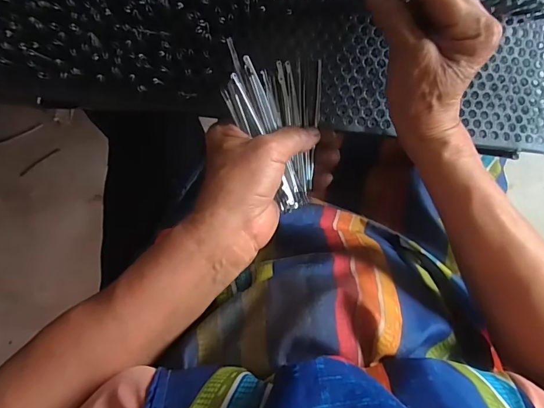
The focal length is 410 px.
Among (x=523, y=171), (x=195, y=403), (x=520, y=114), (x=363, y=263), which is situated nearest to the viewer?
(x=195, y=403)

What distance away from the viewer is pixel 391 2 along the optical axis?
24.9 centimetres

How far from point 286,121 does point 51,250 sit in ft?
2.724

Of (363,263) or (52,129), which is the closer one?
(363,263)

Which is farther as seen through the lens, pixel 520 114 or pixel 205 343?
pixel 520 114

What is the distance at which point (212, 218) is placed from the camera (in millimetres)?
267

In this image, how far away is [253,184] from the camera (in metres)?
0.271

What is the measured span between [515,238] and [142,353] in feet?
0.884

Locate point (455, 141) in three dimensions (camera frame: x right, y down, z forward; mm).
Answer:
(131, -45, 280)

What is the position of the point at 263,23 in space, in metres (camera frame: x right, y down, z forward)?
(-0.007, -0.154, 0.330)

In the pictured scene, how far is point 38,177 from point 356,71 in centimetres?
82.5

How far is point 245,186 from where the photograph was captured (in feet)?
0.885

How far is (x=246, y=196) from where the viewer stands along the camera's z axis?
0.885 ft

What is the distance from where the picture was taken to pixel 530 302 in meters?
0.284

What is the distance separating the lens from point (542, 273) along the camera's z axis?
0.926ft

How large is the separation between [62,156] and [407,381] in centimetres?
90.7

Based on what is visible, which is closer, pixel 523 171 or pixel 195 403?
pixel 195 403

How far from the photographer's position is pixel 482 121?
37.3 centimetres

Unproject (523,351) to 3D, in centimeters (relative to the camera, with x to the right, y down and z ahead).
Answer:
(18.0, 10.4, 29.3)

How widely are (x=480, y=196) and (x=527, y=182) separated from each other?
900mm

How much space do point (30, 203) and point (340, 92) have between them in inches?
32.81

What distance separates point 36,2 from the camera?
0.289m

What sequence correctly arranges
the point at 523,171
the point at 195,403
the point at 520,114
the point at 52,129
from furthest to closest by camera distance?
the point at 523,171, the point at 52,129, the point at 520,114, the point at 195,403
